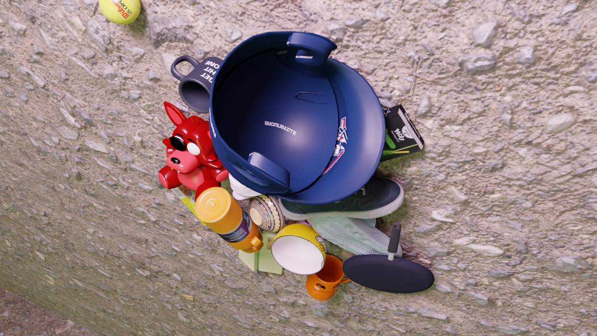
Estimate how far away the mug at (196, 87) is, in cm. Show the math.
Edge pixels: (206, 57), (206, 113)
Actual size across the view ≈ 9.8 cm
Size in pixels = 113 - 57 = 56 px
Focal length ≈ 430 px
Distance = focal length · actual size / size in pixels = 430 · 9.8 / 56 = 75.2 cm
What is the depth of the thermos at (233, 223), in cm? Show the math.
Edge pixels: (201, 193), (258, 251)
Actual size across the view ≈ 17.6 cm
Size in pixels = √((258 - 201)² + (251 - 193)²) = 81 px
Distance = focal length · actual size / size in pixels = 430 · 17.6 / 81 = 93.4 cm
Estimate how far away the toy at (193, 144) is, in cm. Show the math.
Edge pixels: (164, 101), (197, 197)
Actual size across the view ≈ 21.3 cm
Size in pixels = √((197 - 164)² + (197 - 101)²) = 102 px
Distance = focal length · actual size / size in pixels = 430 · 21.3 / 102 = 89.8 cm
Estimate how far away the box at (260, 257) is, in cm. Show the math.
Edge pixels: (238, 250), (282, 273)
Actual size across the view ≈ 12.8 cm
Size in pixels = √((282 - 238)² + (273 - 250)²) = 50 px
Distance = focal length · actual size / size in pixels = 430 · 12.8 / 50 = 110.1 cm
